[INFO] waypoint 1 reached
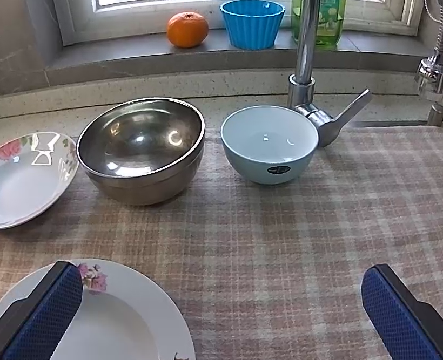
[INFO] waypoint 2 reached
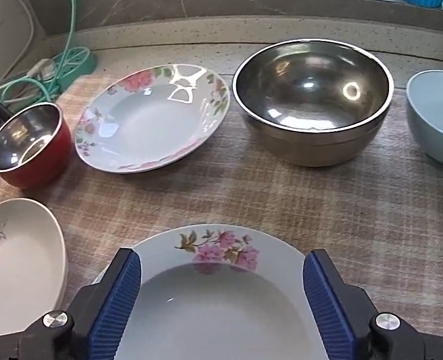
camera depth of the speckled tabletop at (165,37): 56.6 cm
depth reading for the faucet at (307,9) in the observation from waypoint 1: 35.6 cm
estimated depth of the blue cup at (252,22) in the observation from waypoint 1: 50.2 cm
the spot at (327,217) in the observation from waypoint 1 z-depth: 36.1 cm
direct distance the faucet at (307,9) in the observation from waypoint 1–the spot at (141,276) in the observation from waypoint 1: 34.9 cm
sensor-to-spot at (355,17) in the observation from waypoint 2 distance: 44.5 cm
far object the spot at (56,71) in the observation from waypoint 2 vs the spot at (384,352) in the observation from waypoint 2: the spot at (56,71) in the observation from waypoint 2
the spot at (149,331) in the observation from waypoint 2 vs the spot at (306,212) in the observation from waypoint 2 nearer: the spot at (149,331) in the observation from waypoint 2
